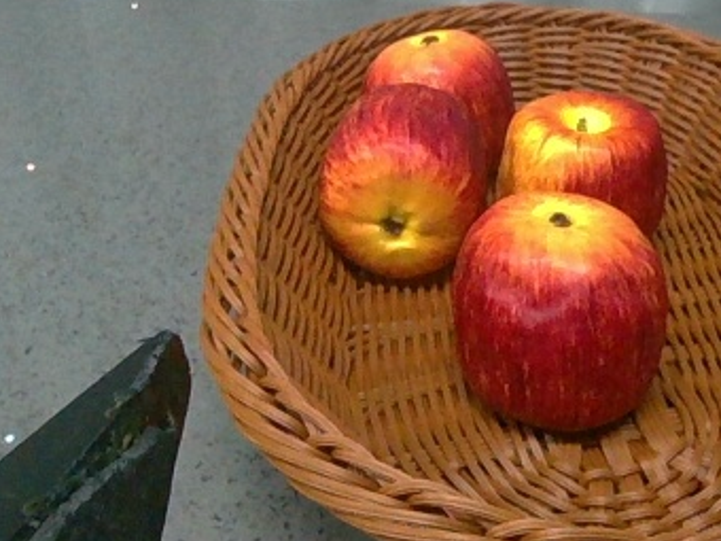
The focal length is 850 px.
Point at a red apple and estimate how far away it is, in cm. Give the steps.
Position in the image: (560, 283)
Edges: (559, 194), (559, 429)
Apparent size = 429 - 194 = 235 px
Real size ≈ 7.2 cm
Depth = focal length · real size / apparent size = 850 · 7.2 / 235 = 26.0 cm
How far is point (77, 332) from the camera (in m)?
0.320
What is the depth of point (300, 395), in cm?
20.3
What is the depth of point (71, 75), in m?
0.531
